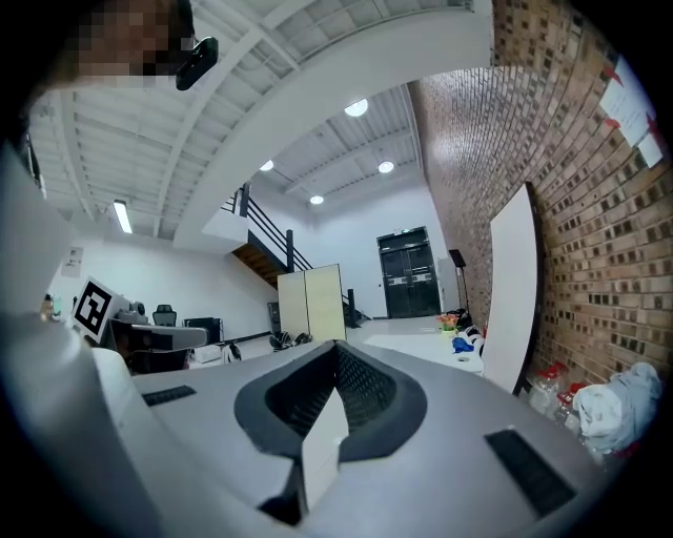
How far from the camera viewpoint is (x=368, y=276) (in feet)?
20.568

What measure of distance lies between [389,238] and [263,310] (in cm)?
530.7

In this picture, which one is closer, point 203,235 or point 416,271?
point 203,235

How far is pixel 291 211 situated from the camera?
6.606 metres

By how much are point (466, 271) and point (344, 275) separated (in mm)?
4570

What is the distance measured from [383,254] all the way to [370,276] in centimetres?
101.5

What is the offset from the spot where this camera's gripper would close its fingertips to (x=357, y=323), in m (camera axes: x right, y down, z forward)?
(0.719, 1.992, 5.252)

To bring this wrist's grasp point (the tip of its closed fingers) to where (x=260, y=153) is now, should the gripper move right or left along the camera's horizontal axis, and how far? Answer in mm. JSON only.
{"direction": "left", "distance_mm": 726}

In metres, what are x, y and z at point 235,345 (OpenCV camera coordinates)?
(-1.794, 1.415, 2.339)

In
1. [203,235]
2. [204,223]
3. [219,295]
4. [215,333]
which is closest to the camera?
[204,223]

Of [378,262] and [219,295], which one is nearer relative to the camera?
[219,295]

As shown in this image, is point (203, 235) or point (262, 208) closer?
point (203, 235)

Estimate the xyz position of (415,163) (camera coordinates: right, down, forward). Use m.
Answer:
(3.232, -4.166, 5.430)

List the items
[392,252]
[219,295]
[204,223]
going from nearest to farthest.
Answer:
[204,223] < [219,295] < [392,252]

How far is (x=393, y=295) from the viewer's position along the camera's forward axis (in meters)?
5.776

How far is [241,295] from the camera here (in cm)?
422.6

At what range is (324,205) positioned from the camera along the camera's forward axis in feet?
24.602

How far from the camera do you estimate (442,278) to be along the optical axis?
4163 mm

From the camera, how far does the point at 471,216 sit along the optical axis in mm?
2058

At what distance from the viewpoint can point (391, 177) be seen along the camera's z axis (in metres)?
5.929

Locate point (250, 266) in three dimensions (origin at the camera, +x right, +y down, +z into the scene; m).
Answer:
(-2.710, 0.039, 4.638)

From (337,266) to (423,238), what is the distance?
3.958 meters

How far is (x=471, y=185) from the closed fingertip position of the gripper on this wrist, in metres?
2.782

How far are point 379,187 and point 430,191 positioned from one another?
213.3 cm

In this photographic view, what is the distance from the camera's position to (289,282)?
3817mm

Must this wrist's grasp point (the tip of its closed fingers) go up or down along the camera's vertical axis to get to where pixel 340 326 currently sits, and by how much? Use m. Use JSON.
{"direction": "down", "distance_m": 1.199}

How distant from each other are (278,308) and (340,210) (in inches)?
197.23
